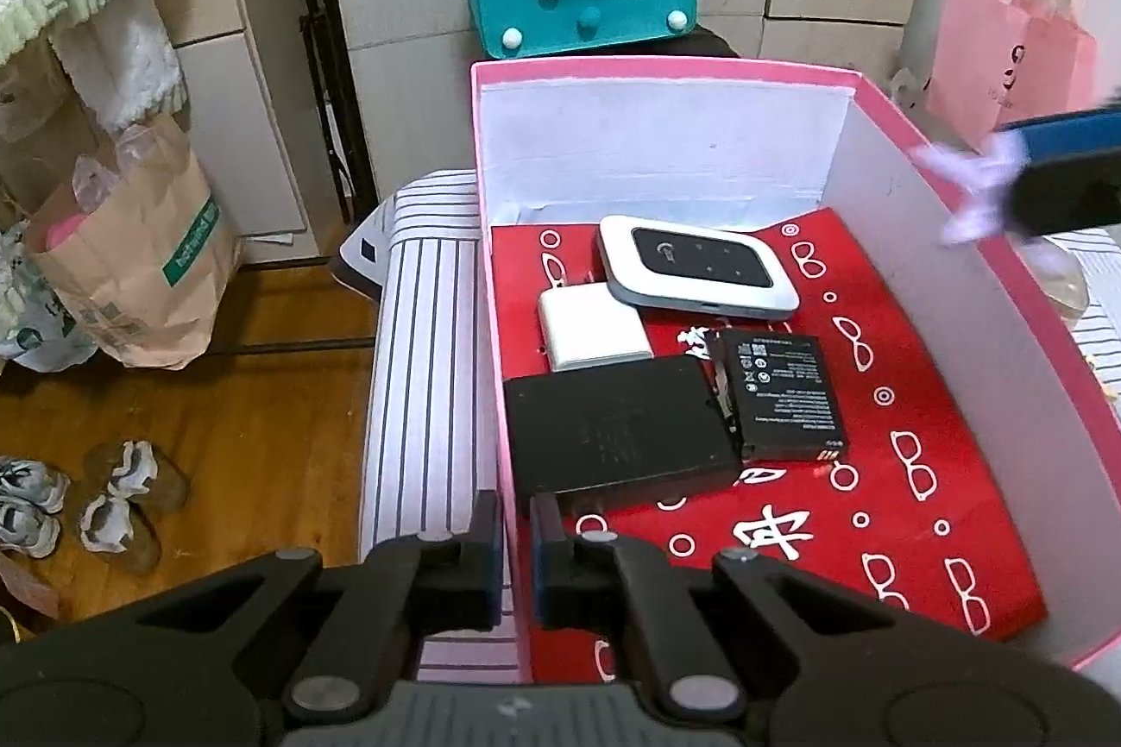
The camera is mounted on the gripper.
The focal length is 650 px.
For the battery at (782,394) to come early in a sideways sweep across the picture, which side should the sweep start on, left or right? right
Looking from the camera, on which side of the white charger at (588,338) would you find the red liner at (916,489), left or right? right
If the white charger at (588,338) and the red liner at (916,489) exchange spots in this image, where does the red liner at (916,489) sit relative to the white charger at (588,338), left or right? left
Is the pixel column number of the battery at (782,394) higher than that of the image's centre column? yes
